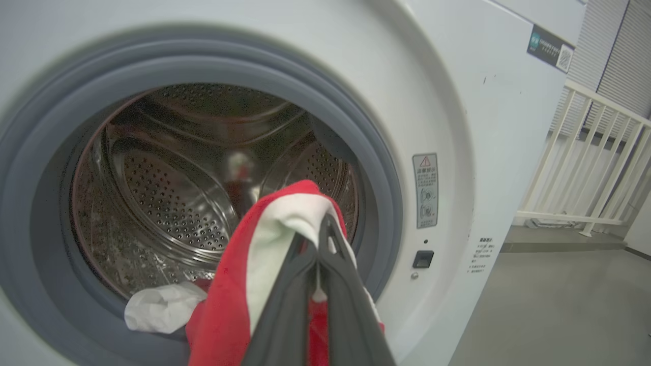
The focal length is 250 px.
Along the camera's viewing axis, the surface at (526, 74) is 0.196 m out.
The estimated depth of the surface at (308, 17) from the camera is 0.158 m.
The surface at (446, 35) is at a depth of 0.174 m.
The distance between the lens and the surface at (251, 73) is 0.163 m.
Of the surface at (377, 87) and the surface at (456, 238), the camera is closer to the surface at (377, 87).
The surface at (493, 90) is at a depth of 0.195 m.
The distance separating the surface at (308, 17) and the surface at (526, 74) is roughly 0.181 m.
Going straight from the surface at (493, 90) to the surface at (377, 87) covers 0.097 m.
